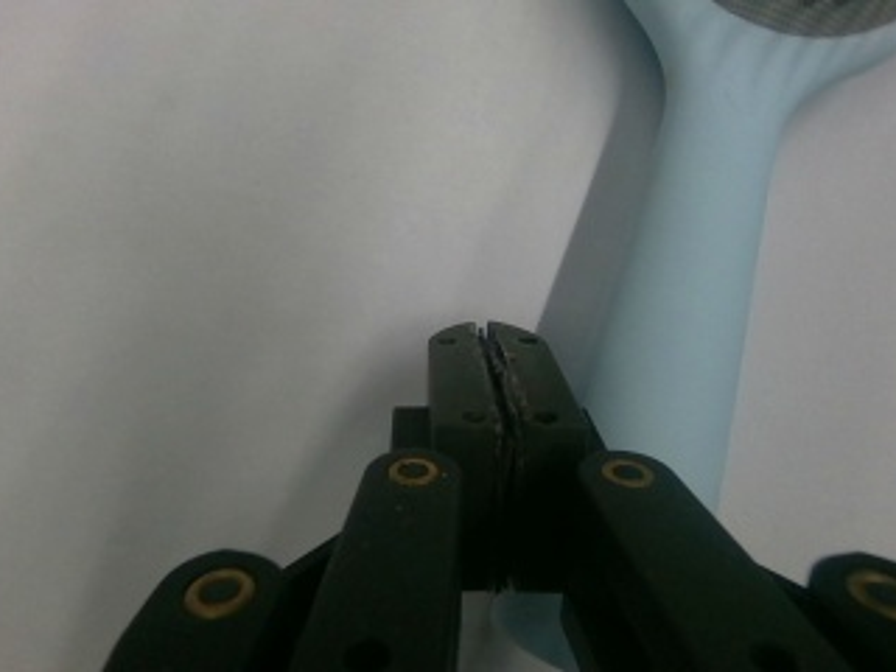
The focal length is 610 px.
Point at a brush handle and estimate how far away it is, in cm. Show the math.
Location: (670, 365)
Edges: (625, 272), (749, 293)
Size in the image = sqrt((749 - 625)^2 + (293 - 272)^2) = 126 px
Physical size: about 2.2 cm
Depth = focal length * physical size / size in the image = 610 * 2.2 / 126 = 10.7 cm
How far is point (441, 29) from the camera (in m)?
0.125
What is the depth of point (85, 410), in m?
0.113
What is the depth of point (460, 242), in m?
0.120
